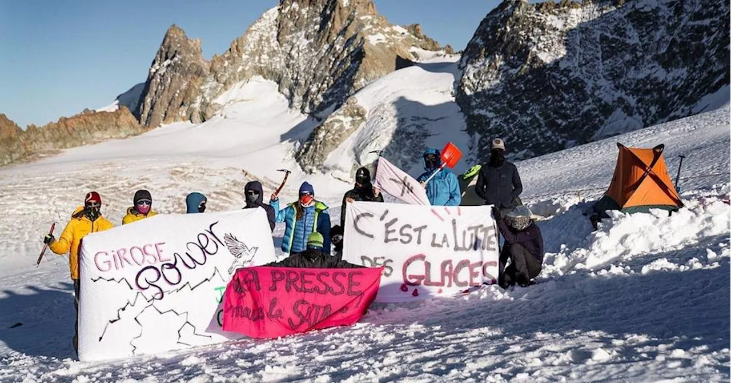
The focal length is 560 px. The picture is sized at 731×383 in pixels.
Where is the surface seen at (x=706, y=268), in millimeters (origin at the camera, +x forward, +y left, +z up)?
(5973, -3622, -823)

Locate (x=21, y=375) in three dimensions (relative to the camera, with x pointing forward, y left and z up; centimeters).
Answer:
(593, 363, -194)

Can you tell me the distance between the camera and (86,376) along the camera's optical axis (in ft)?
17.6

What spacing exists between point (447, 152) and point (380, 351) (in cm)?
458

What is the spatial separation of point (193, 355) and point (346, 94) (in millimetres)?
59567

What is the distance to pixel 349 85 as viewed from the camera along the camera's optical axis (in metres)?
63.8

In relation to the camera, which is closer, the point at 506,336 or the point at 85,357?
the point at 506,336

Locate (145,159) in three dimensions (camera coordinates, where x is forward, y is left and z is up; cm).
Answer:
(4603, 1804, 264)

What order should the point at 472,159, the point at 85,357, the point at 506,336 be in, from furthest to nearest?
the point at 472,159, the point at 85,357, the point at 506,336

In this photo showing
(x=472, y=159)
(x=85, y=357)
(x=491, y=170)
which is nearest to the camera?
(x=85, y=357)

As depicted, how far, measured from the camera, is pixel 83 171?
40062 millimetres

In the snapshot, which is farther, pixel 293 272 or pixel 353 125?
pixel 353 125

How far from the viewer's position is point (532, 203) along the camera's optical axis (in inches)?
555

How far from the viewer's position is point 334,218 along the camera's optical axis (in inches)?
790

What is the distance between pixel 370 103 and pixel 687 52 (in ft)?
87.6

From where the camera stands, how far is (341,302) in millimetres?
6445

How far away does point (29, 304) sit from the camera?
11453 mm

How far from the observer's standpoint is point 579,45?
47.6m

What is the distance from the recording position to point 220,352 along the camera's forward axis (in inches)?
231

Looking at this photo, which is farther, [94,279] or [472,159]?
[472,159]

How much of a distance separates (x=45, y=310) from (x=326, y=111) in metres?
56.8

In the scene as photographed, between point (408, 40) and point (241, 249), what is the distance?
2850 inches

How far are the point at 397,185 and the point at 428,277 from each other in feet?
5.90
